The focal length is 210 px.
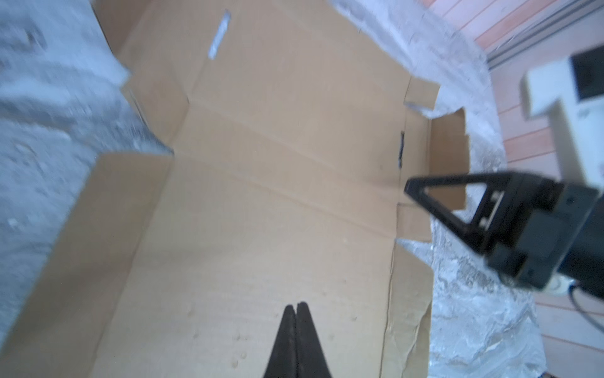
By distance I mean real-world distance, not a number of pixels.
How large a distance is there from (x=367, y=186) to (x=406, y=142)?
0.382ft

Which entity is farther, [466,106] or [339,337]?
[466,106]

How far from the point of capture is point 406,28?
0.389 metres

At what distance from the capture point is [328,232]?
0.788 ft

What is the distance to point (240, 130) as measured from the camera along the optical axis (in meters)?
0.213

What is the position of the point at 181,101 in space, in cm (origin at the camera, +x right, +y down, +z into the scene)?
(-10.4, -7.9, 19.1)

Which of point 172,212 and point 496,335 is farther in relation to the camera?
point 496,335

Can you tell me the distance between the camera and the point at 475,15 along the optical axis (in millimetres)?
468

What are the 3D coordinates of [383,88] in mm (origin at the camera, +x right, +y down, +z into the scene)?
(137, -155, 329)

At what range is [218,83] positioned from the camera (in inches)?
8.27

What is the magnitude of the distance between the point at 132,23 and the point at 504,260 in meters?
0.340

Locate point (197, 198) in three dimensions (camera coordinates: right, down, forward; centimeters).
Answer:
(-8.5, 0.3, 18.5)

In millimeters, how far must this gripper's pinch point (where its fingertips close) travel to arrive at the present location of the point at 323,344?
155

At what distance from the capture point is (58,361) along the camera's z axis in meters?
0.134

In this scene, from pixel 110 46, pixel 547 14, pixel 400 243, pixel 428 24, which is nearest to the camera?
pixel 110 46

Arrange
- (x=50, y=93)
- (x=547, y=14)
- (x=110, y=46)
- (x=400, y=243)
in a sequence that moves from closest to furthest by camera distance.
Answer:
1. (x=50, y=93)
2. (x=110, y=46)
3. (x=400, y=243)
4. (x=547, y=14)

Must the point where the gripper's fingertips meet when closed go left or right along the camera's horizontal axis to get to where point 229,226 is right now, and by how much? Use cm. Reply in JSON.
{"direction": "left", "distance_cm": 5.9}

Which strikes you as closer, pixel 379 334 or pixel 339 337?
pixel 339 337

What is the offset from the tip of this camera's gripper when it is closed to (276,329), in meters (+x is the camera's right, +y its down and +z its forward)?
(-0.017, 0.066, 0.103)

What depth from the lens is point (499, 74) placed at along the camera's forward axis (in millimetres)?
571

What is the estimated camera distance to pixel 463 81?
0.462m

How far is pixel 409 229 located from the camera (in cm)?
30.4

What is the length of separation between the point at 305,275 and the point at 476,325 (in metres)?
0.330

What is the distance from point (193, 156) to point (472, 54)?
2.177 ft

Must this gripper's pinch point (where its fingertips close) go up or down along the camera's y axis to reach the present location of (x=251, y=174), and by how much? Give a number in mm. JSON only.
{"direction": "up", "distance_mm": 70}

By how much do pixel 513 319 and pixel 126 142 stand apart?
2.135 ft

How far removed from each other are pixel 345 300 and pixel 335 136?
0.598 ft
